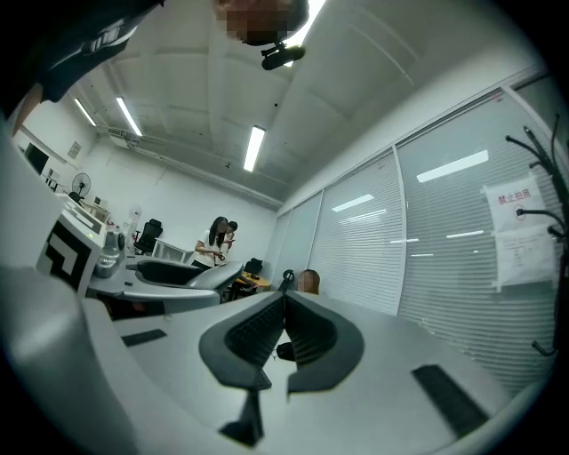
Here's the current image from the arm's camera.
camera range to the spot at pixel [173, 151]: 283.8 centimetres.
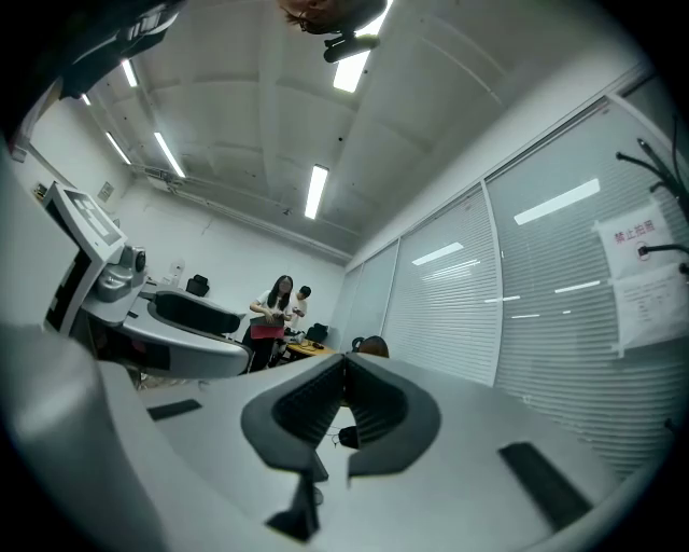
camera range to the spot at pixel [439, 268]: 108.2 centimetres.
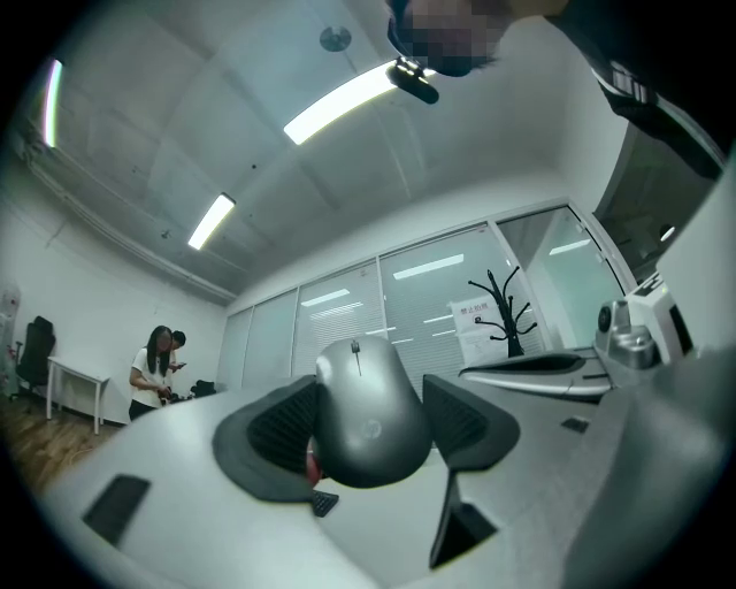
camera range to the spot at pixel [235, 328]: 246.2 centimetres.
